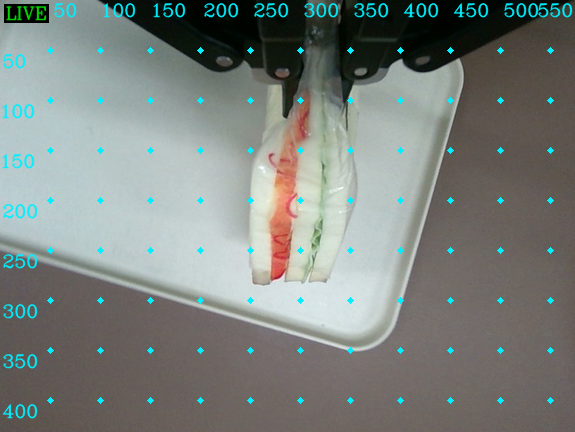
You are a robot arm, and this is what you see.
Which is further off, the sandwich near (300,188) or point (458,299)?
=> point (458,299)
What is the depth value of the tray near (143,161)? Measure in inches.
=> 11.0
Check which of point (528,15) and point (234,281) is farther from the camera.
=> point (234,281)
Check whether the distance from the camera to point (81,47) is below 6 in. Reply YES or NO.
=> NO.
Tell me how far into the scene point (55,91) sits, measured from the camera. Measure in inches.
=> 10.8
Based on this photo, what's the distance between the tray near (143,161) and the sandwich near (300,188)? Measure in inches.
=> 6.6
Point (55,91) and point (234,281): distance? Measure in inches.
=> 8.2
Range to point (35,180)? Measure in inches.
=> 10.7
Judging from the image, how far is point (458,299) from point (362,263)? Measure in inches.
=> 3.6
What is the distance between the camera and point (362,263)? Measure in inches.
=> 11.4
